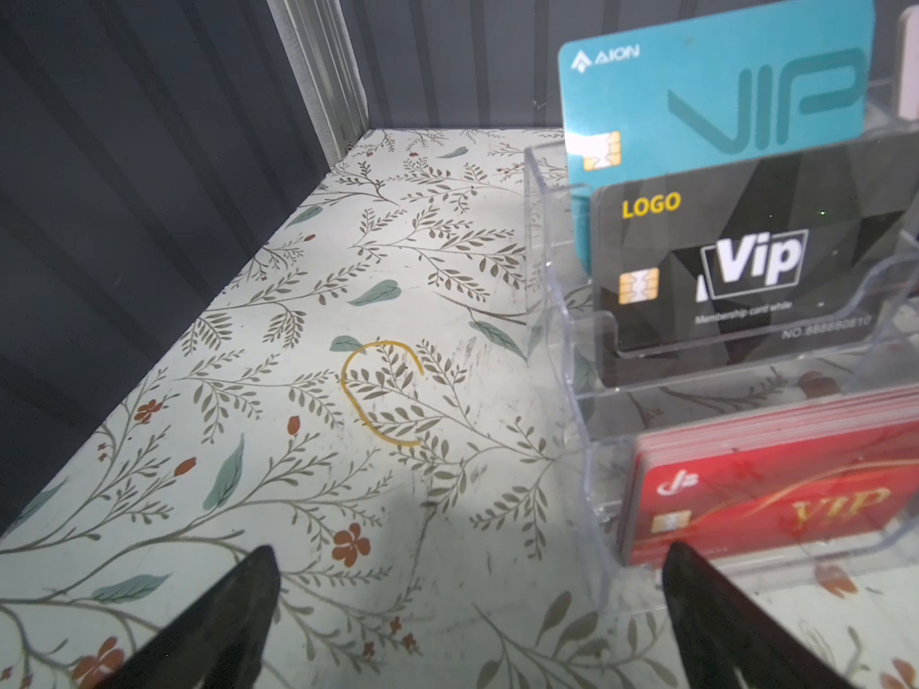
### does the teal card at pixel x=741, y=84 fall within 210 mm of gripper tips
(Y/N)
Y

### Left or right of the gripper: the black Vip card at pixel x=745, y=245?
right

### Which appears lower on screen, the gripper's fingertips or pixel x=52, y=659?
pixel x=52, y=659

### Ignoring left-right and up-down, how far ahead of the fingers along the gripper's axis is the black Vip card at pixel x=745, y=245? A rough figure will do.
45 mm

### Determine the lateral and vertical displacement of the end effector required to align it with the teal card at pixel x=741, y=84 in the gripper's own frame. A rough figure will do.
right 78 mm / up 100 mm

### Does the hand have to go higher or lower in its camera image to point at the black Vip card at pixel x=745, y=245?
up

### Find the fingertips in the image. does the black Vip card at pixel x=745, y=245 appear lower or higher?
higher

